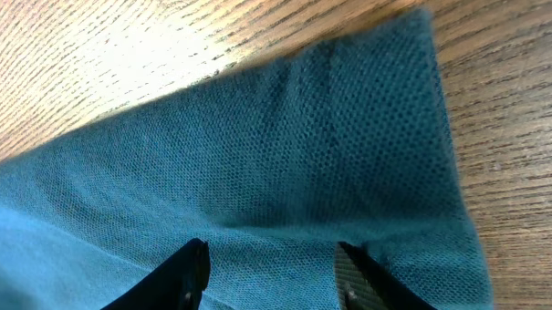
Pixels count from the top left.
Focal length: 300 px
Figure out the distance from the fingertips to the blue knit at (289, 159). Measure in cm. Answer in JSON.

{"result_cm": 3.3}

